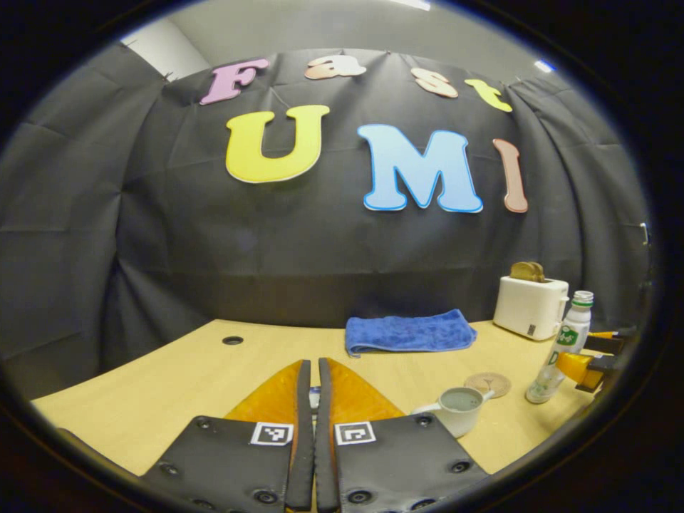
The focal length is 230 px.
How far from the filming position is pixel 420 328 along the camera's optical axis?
574mm

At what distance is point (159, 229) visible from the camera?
568mm

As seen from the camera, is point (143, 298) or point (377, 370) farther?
point (143, 298)

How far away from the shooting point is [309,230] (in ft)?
2.109

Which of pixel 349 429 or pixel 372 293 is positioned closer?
pixel 349 429

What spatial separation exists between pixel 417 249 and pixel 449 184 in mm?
265

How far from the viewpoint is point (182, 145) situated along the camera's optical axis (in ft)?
1.882

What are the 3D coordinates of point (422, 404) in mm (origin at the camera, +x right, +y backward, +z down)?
(144, -287, 273)

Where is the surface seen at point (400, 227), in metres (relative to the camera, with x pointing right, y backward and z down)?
(0.173, -0.648, -0.095)

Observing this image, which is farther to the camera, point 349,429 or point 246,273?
point 246,273

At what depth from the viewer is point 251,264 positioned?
63.5cm

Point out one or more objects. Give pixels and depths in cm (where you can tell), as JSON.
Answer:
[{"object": "teapot lid", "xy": [315, 397]}, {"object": "white teapot", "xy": [459, 410], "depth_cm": 20.5}, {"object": "bottle", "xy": [559, 349]}, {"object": "folded blue towel", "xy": [410, 331], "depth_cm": 56.0}, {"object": "bare round coaster", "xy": [488, 383]}, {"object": "table", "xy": [167, 385], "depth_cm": 25.6}]

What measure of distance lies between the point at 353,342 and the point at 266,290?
0.317 metres

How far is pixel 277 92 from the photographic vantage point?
0.648 m

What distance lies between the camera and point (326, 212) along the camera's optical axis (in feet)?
2.113

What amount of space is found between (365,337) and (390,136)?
689 millimetres

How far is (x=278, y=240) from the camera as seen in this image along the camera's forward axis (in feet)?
2.098

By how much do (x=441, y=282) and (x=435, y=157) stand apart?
0.446m
